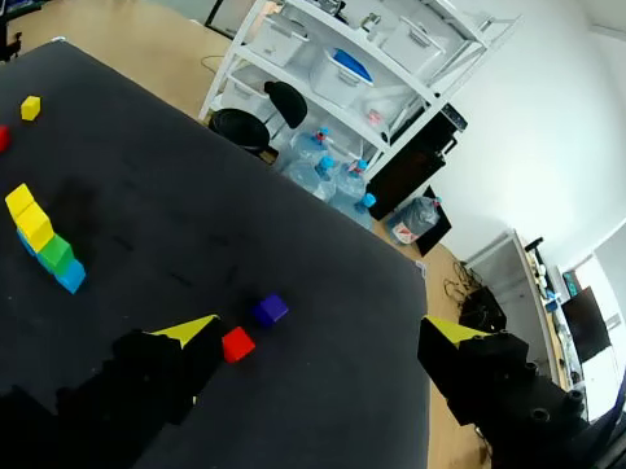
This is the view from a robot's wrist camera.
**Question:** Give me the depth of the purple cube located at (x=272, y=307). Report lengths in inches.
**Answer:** 13.0 in.

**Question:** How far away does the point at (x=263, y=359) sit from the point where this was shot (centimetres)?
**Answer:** 31.5 cm.

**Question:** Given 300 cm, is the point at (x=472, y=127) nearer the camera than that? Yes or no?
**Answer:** Yes.

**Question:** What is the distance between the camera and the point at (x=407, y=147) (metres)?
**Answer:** 1.634 m.

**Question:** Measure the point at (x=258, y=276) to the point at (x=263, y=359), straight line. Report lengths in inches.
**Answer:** 4.7 in.

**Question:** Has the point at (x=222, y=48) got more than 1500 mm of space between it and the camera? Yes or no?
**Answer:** Yes.

